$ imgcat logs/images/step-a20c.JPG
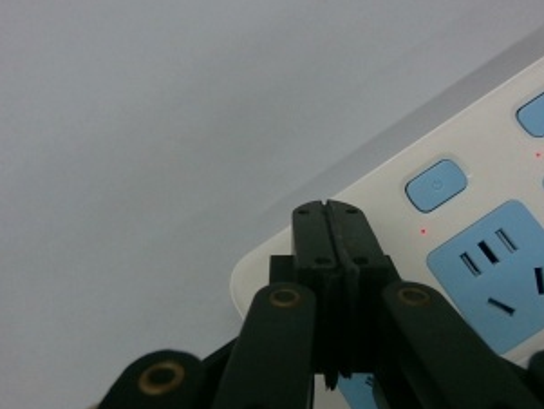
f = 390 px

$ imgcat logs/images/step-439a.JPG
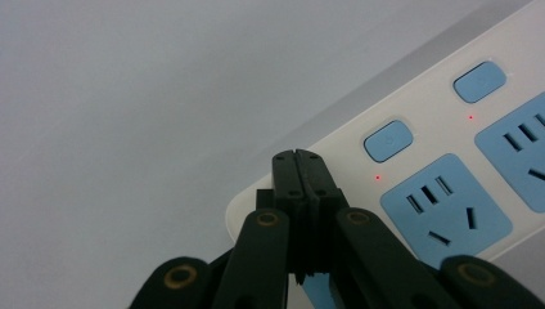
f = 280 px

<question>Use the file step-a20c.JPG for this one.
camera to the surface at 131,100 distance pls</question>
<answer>7.4 inches</answer>
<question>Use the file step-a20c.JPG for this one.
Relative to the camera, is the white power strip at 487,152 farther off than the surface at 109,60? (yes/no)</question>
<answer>no</answer>
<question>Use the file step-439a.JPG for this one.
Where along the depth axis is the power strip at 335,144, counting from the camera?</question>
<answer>4.5 inches</answer>
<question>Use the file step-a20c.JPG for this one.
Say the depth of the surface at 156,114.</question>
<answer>7.2 inches</answer>
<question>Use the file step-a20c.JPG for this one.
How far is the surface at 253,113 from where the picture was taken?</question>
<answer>6.8 inches</answer>
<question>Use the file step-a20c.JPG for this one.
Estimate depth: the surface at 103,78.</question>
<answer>7.6 inches</answer>
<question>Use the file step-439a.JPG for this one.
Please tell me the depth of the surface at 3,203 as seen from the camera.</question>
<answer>6.6 inches</answer>
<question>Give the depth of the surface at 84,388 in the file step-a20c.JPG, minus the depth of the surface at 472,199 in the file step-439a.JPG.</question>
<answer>2.4 inches</answer>
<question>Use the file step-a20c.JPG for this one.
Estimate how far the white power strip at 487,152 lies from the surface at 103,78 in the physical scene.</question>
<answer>6.8 inches</answer>
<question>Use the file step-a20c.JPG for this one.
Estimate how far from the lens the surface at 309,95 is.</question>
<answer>6.7 inches</answer>
